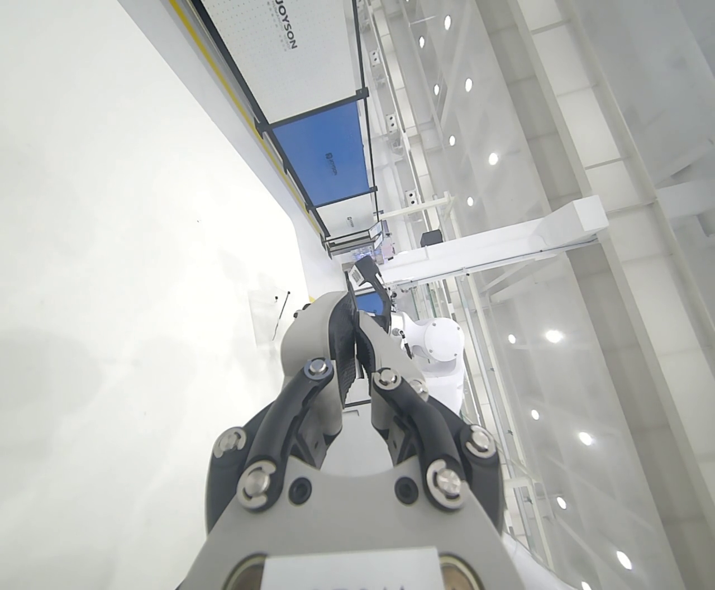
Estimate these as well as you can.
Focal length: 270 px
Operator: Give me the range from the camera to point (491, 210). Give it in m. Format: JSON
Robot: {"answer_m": 4.5}
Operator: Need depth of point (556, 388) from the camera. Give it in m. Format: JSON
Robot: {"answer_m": 4.0}
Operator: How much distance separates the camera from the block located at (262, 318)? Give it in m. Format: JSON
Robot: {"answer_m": 0.4}
